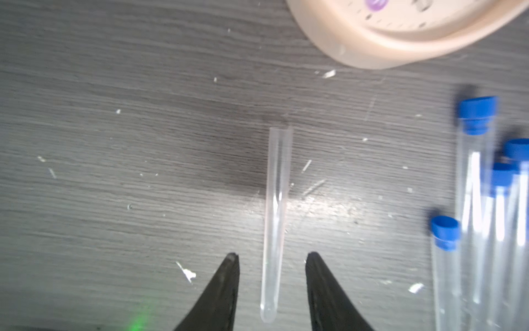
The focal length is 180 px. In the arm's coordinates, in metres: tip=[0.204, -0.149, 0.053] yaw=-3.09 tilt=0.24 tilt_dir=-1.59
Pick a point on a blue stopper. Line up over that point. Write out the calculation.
Blue stopper: at (445, 225)
Going straight down, the gripper lands at: (266, 217)
Offset right in the picture ≈ 0.125 m
Offset up in the picture ≈ 0.000 m
Picture right, in the arm's axes = (cos(yaw), sin(yaw)) = (cos(-3.09), sin(-3.09)) = (-0.999, -0.052)
Picture up, in the arm's axes = (-sin(yaw), cos(yaw)) = (0.052, -0.999)
Move = offset right × picture right + offset up × picture up = 0.125 × (-0.999, -0.052) + 0.000 × (0.052, -0.999) = (-0.125, -0.006) m
Goal = tip + move = (0.204, -0.149) + (-0.125, -0.006) = (0.079, -0.155) m
Distance to move = √((-0.125)² + (-0.006)²) = 0.125 m
Already lined up (within 0.02 m)? 0.125 ≥ 0.02, so no
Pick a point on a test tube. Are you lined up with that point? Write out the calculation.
Test tube: at (280, 140)
Going straight down, the gripper lands at: (266, 217)
Offset right in the picture ≈ 0.010 m
Offset up in the picture ≈ 0.055 m
Picture right, in the arm's axes = (cos(yaw), sin(yaw)) = (cos(-3.09), sin(-3.09)) = (-0.999, -0.052)
Picture up, in the arm's axes = (-sin(yaw), cos(yaw)) = (0.052, -0.999)
Move = offset right × picture right + offset up × picture up = 0.010 × (-0.999, -0.052) + 0.055 × (0.052, -0.999) = (-0.007, -0.055) m
Goal = tip + move = (0.204, -0.149) + (-0.007, -0.055) = (0.197, -0.204) m
Distance to move = √((-0.007)² + (-0.055)²) = 0.055 m
Lined up (within 0.02 m)? 0.055 ≥ 0.02, so no
